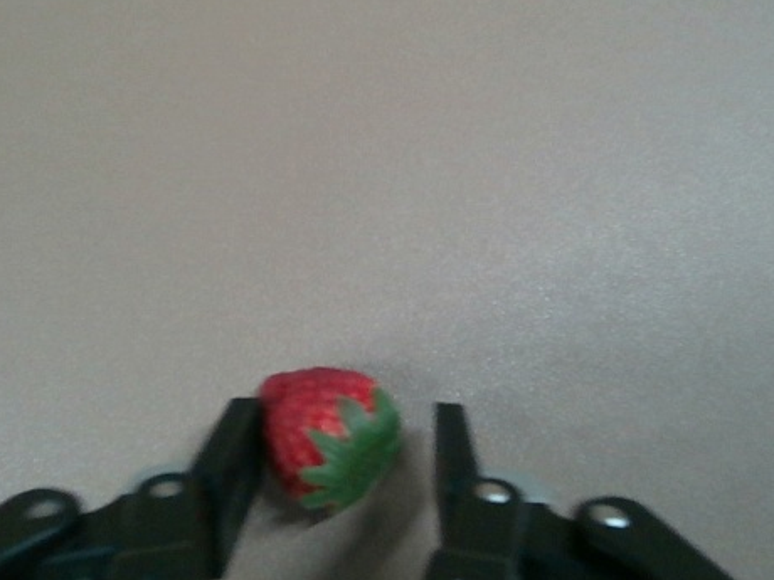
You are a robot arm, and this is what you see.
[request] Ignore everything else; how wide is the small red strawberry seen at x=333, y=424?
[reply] 3.1 cm
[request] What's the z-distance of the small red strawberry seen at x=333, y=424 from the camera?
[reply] 14.3 cm
